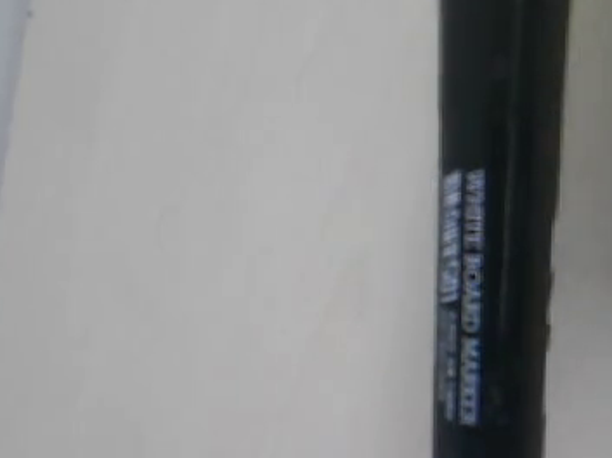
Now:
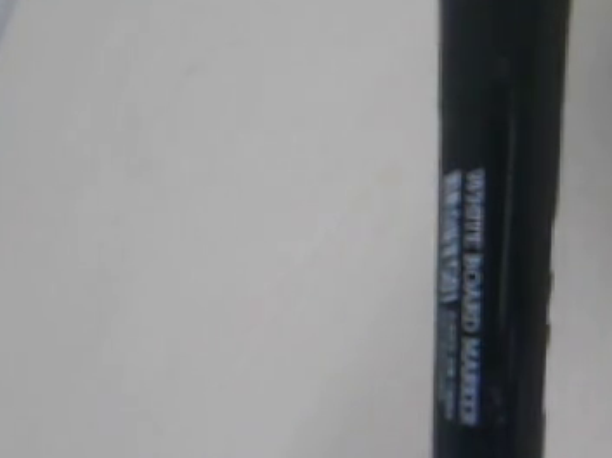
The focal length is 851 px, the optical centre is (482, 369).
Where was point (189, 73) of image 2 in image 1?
[180, 211]
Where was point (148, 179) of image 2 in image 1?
[161, 312]
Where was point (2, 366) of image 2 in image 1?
out of view
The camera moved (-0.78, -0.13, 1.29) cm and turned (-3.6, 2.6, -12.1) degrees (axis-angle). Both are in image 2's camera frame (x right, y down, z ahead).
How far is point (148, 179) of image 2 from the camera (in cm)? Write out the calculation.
Same point in image 1: (161, 312)
Lens distortion: small
Without the rotation = (161, 312) rotated by (3.6, -2.6, 12.1) degrees = (139, 185)
Disparity in x = 139 - 148 = -9 px, too small to triangulate
Depth by eye ~ 22.7 cm
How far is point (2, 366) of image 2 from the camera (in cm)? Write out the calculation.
Same point in image 1: out of view, so can't triangulate
Depth by eye ~ 27.1 cm
